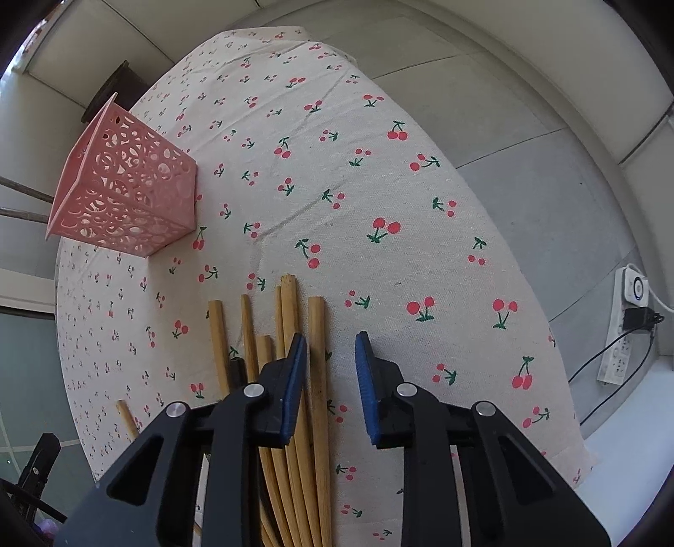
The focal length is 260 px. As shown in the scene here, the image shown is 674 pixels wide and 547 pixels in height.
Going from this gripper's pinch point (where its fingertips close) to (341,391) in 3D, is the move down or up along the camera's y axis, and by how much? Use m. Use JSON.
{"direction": "down", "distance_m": 0.022}

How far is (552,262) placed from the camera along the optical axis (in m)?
0.310

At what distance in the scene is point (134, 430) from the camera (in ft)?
0.543

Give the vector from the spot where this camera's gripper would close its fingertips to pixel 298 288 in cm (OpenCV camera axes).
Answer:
(-2.0, -3.1, 1.0)

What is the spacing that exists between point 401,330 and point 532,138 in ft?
1.695

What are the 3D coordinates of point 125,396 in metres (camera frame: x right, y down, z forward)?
(-0.205, 0.117, 0.176)

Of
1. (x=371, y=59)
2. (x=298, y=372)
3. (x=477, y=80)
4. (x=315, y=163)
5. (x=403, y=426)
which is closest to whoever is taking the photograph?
(x=403, y=426)

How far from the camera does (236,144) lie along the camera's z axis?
17.1 centimetres

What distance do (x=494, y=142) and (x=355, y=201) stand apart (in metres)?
0.417

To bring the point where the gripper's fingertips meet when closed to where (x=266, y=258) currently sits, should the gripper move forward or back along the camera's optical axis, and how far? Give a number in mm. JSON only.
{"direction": "forward", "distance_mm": 19}

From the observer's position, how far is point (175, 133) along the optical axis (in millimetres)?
194

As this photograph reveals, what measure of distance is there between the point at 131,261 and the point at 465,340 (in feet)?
0.885

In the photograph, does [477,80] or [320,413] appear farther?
[477,80]

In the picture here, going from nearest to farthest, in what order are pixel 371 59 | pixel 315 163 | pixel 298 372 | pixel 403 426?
pixel 403 426, pixel 298 372, pixel 315 163, pixel 371 59

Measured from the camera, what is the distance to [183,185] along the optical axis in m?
0.163

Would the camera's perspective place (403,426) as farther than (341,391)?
No

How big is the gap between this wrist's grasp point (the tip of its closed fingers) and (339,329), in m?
0.011

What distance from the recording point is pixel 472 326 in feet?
0.363

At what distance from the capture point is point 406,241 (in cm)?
12.6

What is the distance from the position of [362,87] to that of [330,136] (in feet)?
0.172

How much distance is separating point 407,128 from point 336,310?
117 mm

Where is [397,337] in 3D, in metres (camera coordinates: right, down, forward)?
(0.032, 0.029, 0.121)

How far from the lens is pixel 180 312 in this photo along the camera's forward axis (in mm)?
162

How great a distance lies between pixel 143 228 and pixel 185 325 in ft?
0.241

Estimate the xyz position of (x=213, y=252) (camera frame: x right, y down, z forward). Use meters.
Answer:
(-0.079, -0.017, 0.160)

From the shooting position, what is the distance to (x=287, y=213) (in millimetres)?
148

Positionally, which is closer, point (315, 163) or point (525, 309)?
point (525, 309)
